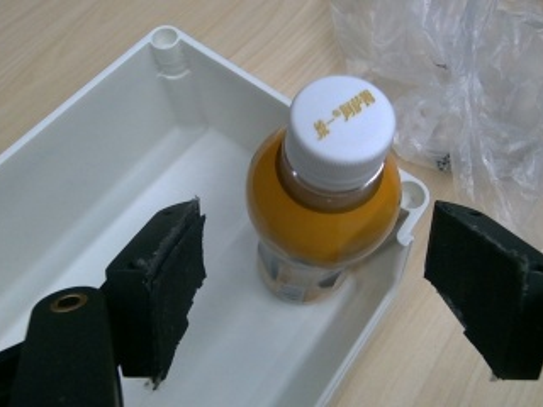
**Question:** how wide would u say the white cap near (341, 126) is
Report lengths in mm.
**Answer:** 27 millimeters.

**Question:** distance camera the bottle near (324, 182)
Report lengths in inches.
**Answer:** 4.1 inches.

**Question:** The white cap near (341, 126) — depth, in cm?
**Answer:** 9.9 centimeters.

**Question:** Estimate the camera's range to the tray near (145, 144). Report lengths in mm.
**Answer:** 271 millimeters.

